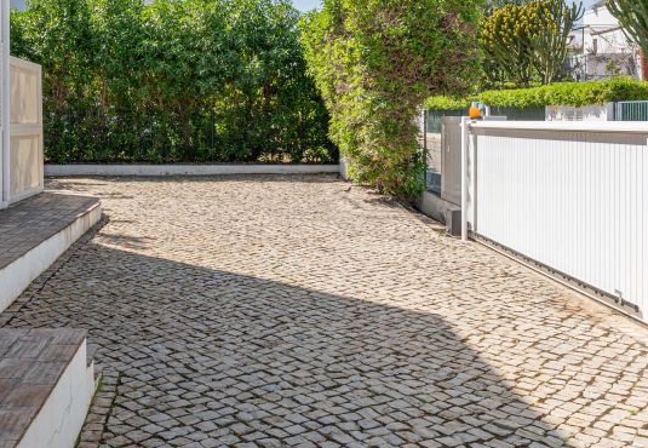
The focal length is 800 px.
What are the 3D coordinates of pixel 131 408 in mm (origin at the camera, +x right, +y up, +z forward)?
(-1058, -993, 4363)

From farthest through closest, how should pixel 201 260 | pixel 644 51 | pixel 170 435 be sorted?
pixel 644 51
pixel 201 260
pixel 170 435

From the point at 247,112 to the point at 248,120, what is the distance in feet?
0.71

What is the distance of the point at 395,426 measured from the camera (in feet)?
14.4

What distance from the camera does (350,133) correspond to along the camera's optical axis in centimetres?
1407

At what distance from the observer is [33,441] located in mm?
2980

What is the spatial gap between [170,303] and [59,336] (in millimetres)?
2628

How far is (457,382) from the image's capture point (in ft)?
17.0

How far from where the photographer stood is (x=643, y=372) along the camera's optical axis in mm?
5509

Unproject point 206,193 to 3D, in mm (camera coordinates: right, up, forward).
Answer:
(-2306, 603, 15359)

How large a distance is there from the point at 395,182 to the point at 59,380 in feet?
35.2

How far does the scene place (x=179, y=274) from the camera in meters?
7.91

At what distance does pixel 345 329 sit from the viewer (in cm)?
623

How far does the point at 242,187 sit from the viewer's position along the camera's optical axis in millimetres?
16592

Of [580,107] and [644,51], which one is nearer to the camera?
[580,107]

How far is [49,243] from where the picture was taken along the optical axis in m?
7.57

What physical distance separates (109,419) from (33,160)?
7916 millimetres

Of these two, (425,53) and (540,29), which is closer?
(425,53)

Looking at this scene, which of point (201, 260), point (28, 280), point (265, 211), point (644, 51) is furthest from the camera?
point (644, 51)

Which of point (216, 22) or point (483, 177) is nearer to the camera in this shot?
point (483, 177)

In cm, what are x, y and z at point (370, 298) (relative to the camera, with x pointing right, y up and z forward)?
(35, -62, 730)

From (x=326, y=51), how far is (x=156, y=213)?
4723 mm

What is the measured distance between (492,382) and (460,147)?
597 centimetres
